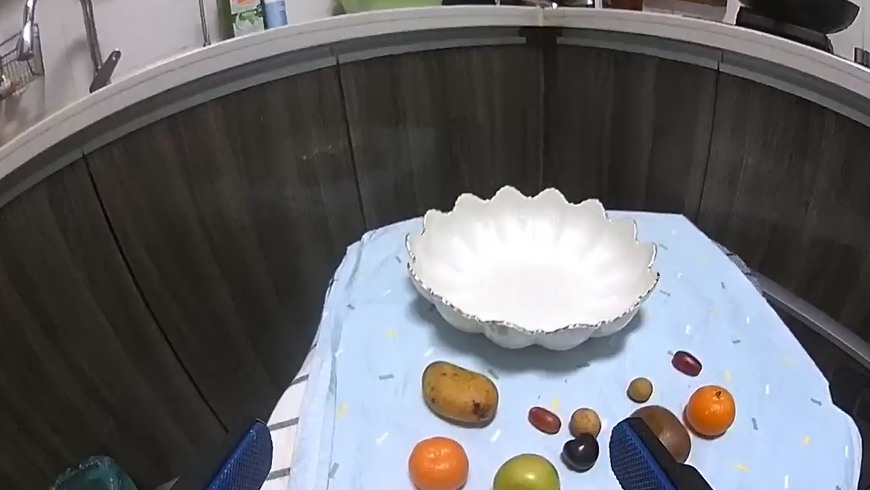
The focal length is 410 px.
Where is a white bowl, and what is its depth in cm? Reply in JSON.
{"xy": [514, 269], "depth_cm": 51.7}
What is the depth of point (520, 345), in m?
0.367
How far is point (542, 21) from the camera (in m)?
0.657
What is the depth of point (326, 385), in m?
0.382
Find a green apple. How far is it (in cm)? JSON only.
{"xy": [525, 484], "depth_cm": 25.0}
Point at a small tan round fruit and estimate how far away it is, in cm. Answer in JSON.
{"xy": [585, 420], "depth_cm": 30.9}
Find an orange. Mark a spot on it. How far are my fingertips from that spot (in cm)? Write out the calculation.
Where the fingertips would meet: pixel (439, 410), depth ≈ 13.1 cm
Orange: pixel (436, 462), depth ≈ 28.0 cm
Ahead = object depth - fingertip depth = 28.0 - 13.1 = 14.9 cm
Right of the fingertips ≈ -0.2 cm
Down from the fingertips ≈ 8.0 cm
Distance = sqrt(ahead^2 + right^2 + down^2) = sqrt(14.9^2 + (-0.2)^2 + 8.0^2) = 16.9 cm
